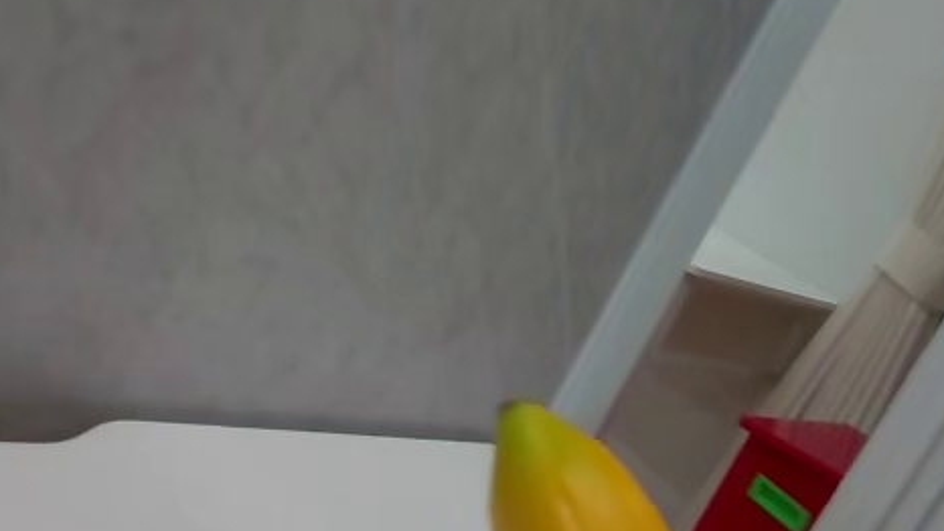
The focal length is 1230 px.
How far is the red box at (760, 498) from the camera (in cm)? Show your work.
Actual span ≈ 12.4 cm
Edges: (726, 477), (810, 529)
Span in the image = √((810 - 726)² + (529 - 477)²) = 99 px
Depth = focal length · actual span / span in the image = 1230 · 12.4 / 99 = 154.1 cm
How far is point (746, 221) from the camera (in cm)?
205.6
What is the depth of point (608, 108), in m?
0.763
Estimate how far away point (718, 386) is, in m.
1.909
